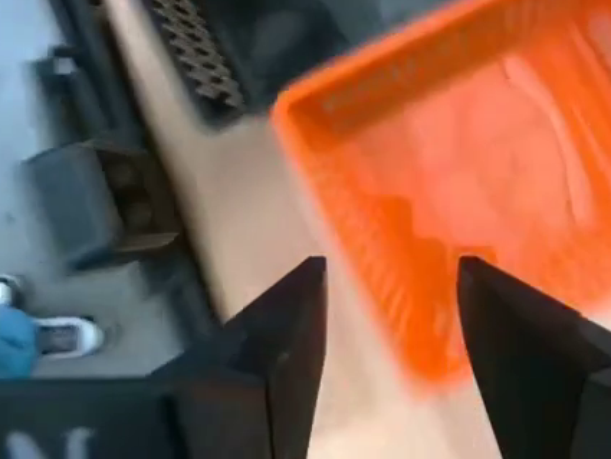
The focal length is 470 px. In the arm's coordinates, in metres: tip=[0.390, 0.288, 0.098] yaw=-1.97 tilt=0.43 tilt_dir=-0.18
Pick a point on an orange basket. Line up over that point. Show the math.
Orange basket: pixel (554, 135)
Where the gripper would land: (403, 257)
Error right in the picture ≈ 0.068 m
Error up in the picture ≈ 0.055 m
Picture right, in the arm's axes = (cos(yaw), sin(yaw)) = (cos(-1.97), sin(-1.97)) = (-0.389, -0.921)
Picture up, in the arm's axes = (-sin(yaw), cos(yaw)) = (0.921, -0.389)
Move = error right × picture right + error up × picture up = 0.068 × (-0.389, -0.921) + 0.055 × (0.921, -0.389) = (0.024, -0.084) m
Target = tip + move = (0.390, 0.288) + (0.024, -0.084) = (0.414, 0.204) m
Length of the move = √(0.024² + (-0.084)²) = 0.087 m
Lined up already (within 0.02 m)? 0.087 ≥ 0.02, so no
